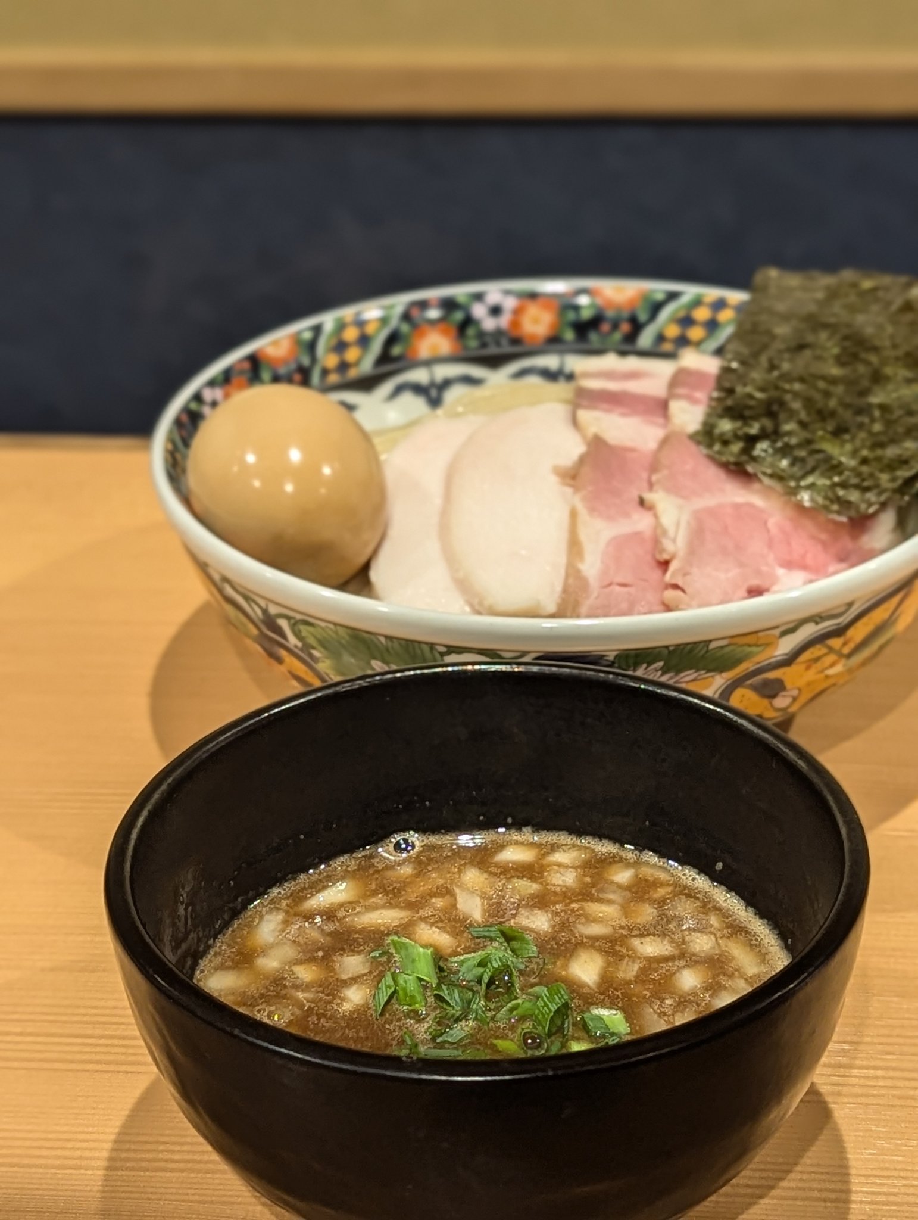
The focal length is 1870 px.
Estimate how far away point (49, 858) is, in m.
0.382
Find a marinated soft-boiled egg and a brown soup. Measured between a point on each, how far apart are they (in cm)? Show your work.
Marinated soft-boiled egg: at (290, 482), depth ≈ 41.4 cm
Brown soup: at (488, 947), depth ≈ 32.2 cm
Offset across the image ≈ 9.6 cm
Depth offset = 41.4 - 32.2 = 9.2 cm
Distance = √(offset across the image² + depth offset²) = √(9.6² + 9.2²) = 13.3 cm
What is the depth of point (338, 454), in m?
0.421
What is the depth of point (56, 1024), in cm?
34.5
